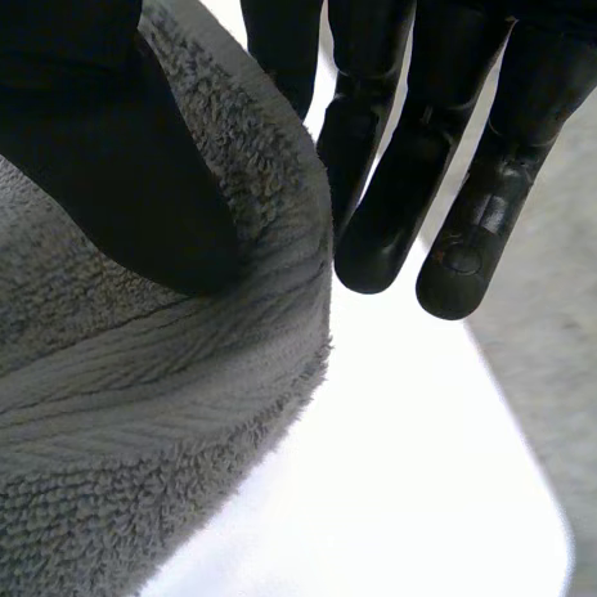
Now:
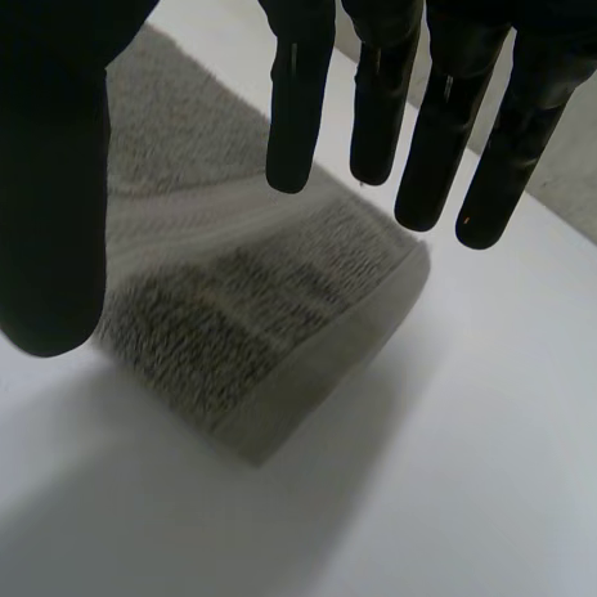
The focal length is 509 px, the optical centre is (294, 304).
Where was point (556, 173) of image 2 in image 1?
[504, 339]
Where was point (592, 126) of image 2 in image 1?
[549, 317]
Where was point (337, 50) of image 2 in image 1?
hidden
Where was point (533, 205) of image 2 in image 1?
[472, 359]
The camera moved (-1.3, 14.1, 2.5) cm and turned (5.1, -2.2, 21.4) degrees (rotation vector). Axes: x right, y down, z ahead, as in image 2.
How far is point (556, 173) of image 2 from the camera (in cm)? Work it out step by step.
Same point in image 1: (504, 339)
Lens distortion: small
Without the rotation = (504, 339) rotated by (-5.1, 2.2, -21.4) degrees = (534, 300)
Disparity in y = 300 - 173 = 127 px
Pixels from centre = 300 - 304 = -4 px
Depth = (focal length * move down - pixels from centre * move ahead) / disparity = (509 * 14.1 - (-4) * 2.5) / 127 = (7176.9 - (-10)) / 127 = 7186.9 / 127 = 56.6 cm
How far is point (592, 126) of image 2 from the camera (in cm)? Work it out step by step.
Same point in image 1: (549, 317)
Lens distortion: small
Without the rotation = (549, 317) rotated by (-5.1, 2.2, -21.4) degrees = (568, 263)
Disparity in y = 263 - 126 = 137 px
Pixels from centre = 263 - 304 = -41 px
Depth = (focal length * move down - pixels from centre * move ahead) / disparity = (509 * 14.1 - (-41) * 2.5) / 137 = (7176.9 - (-102.5)) / 137 = 7279.4 / 137 = 53.1 cm
